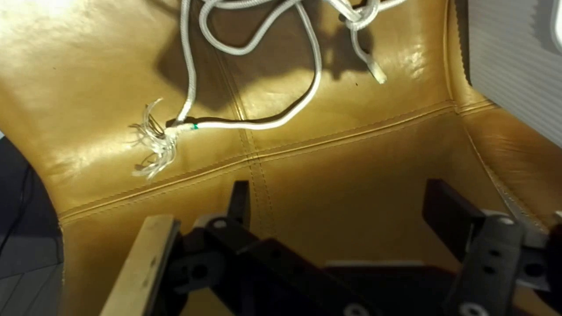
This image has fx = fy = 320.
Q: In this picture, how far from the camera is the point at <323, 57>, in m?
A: 0.304
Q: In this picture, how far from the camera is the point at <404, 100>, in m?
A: 0.324
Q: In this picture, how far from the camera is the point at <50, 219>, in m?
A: 1.315
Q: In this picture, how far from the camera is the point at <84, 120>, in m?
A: 0.305
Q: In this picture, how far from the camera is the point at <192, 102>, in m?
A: 0.314
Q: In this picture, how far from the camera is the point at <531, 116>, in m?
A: 0.251
